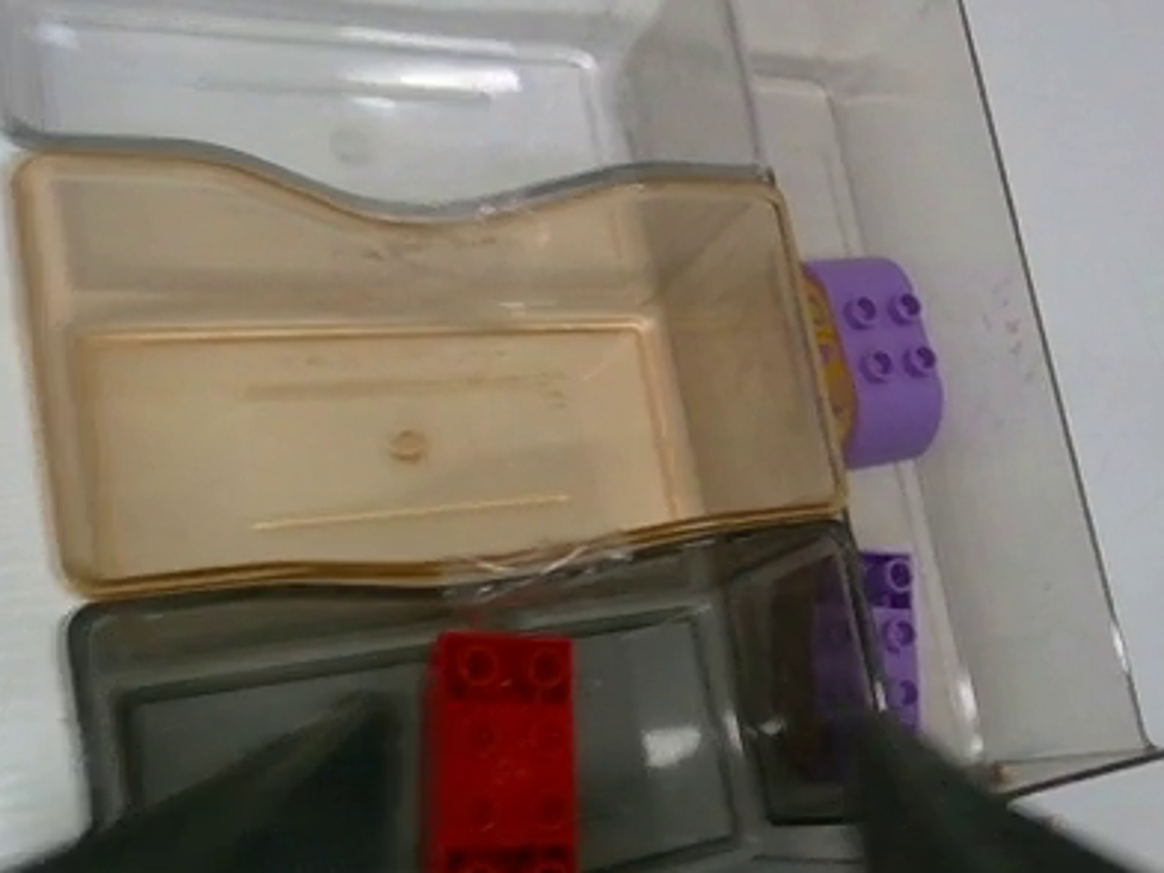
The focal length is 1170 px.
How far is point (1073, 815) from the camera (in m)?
0.36
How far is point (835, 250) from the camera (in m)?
0.36
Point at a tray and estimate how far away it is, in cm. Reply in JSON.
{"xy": [1064, 625], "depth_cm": 32.8}
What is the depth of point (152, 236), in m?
0.23
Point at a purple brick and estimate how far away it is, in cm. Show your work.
Position in the image: (877, 363)
Edge pixels: (858, 258), (899, 462)
Apparent span = sqrt((899 - 858)^2 + (462 - 258)^2) = 208 px
Physical span ≈ 6.0 cm
Depth = focal length * physical span / apparent span = 1170 * 6.0 / 208 = 33.8 cm
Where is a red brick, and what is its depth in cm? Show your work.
Position in the image: (500, 773)
Edge pixels: (429, 779), (577, 779)
Apparent span = 577 - 429 = 148 px
Physical span ≈ 3.4 cm
Depth = focal length * physical span / apparent span = 1170 * 3.4 / 148 = 26.9 cm
